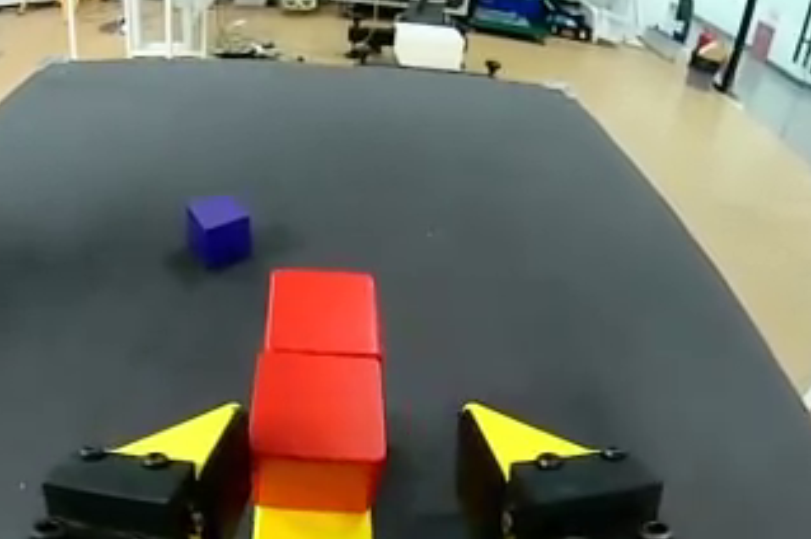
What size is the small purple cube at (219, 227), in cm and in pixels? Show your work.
Actual size: about 4.4 cm
Edge pixels: (217, 196), (222, 267)
Apparent size = sqrt((222 - 217)^2 + (267 - 196)^2) = 71 px
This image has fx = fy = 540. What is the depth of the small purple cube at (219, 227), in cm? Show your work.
Depth = focal length * actual size / apparent size = 540 * 4.4 / 71 = 33.5 cm
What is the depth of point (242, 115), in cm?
49.0
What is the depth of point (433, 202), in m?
0.406
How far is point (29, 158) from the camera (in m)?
0.394
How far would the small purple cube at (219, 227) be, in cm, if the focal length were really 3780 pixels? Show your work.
Depth = focal length * actual size / apparent size = 3780 * 4.4 / 71 = 234.3 cm
